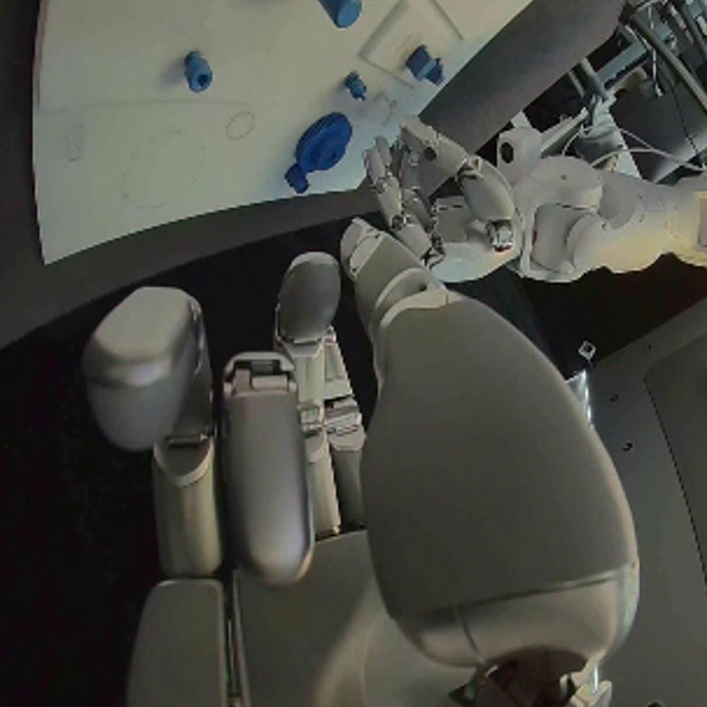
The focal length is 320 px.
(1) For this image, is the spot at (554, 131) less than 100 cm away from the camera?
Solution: no
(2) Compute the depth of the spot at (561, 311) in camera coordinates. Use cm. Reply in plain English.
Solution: Roughly 279.7 cm.
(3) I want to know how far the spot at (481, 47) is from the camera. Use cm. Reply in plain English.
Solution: I'd say 28.4 cm.
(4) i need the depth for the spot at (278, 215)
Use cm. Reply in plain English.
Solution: Roughly 38.2 cm from the viewpoint.
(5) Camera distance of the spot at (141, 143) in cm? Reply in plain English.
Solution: It's about 15.8 cm away.
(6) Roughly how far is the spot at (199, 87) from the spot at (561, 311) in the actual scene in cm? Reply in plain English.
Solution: Just about 348.4 cm.
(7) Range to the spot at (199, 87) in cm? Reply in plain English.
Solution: About 12.9 cm.
